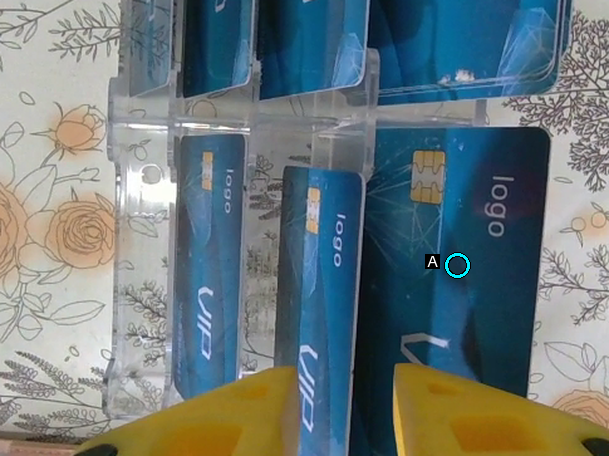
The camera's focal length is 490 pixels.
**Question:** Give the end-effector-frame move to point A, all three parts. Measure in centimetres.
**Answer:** right by 2.2, up by 1.9, forward by 1.4

